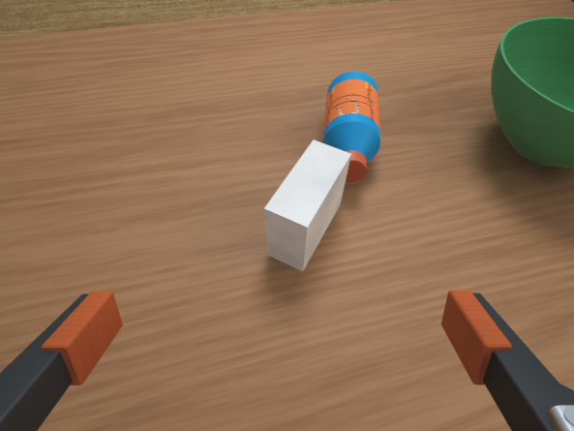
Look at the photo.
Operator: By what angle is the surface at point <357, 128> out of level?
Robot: 34°
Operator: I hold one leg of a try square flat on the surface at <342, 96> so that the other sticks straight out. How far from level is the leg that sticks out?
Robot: 60°
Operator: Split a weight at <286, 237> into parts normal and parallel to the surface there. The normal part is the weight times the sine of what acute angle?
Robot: 0°
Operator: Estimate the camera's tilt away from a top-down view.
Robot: 36°
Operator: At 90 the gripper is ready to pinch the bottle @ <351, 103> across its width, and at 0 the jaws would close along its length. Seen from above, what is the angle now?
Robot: 84°
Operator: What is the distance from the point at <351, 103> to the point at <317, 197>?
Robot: 0.137 meters
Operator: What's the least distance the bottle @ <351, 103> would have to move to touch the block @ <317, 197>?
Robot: 0.014 meters
